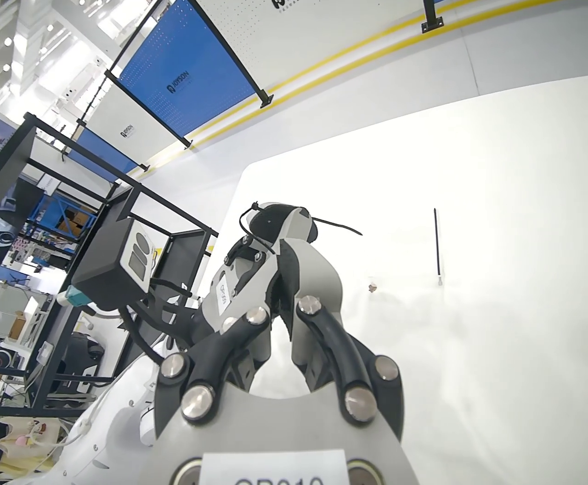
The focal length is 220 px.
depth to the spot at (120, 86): 99.4 in
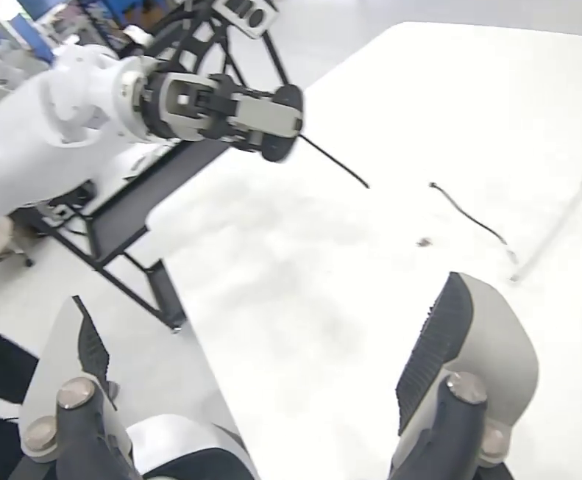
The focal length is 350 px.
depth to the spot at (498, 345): 3.2 in
